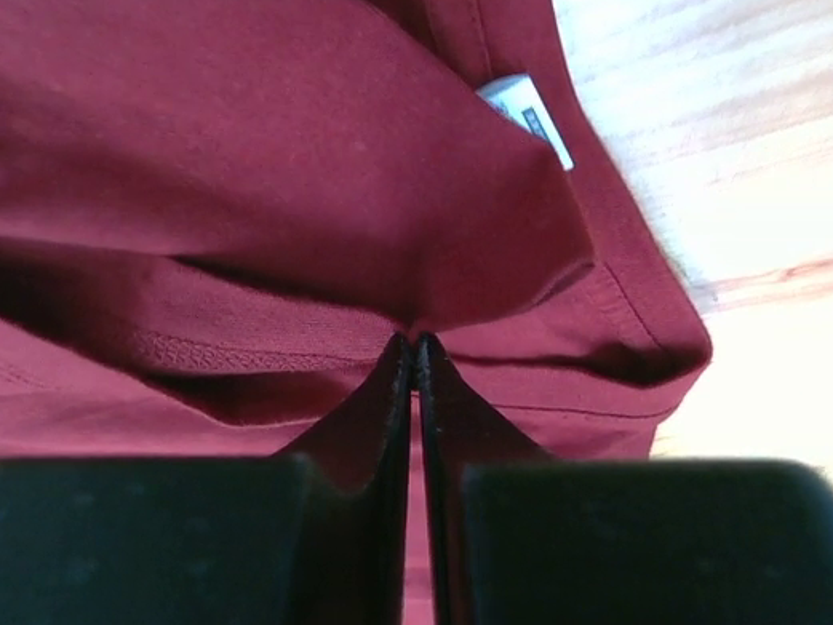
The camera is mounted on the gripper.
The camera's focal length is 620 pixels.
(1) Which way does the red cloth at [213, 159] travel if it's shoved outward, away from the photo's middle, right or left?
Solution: Left
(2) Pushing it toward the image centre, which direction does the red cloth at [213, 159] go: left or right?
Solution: Right
